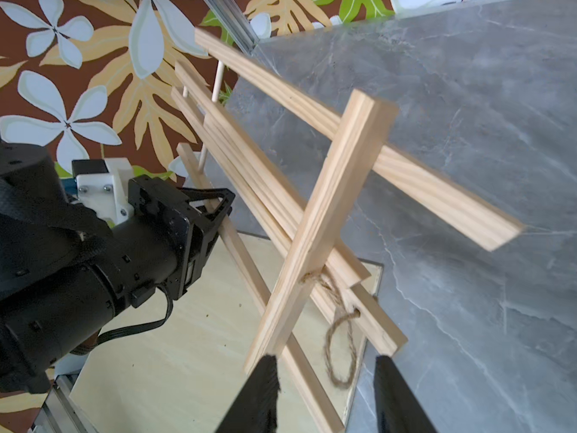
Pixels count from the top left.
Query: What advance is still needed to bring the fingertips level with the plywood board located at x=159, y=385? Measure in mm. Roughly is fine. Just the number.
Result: 185
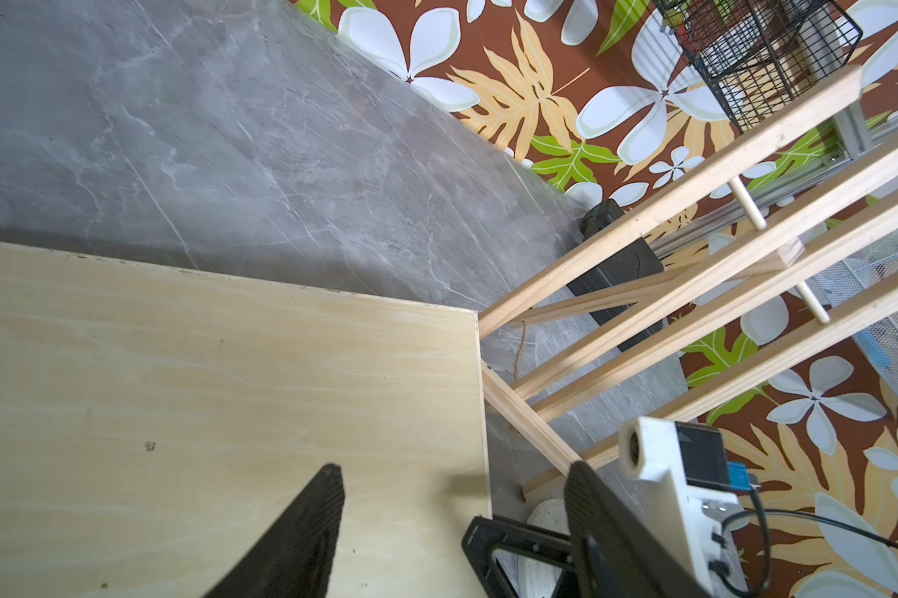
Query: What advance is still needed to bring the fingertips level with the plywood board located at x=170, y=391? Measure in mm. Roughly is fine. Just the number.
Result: 63
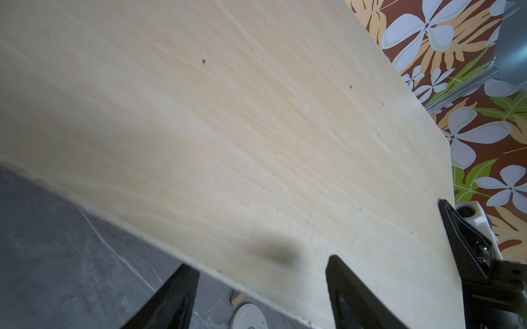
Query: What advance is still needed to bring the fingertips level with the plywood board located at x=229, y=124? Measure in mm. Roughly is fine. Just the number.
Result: 37
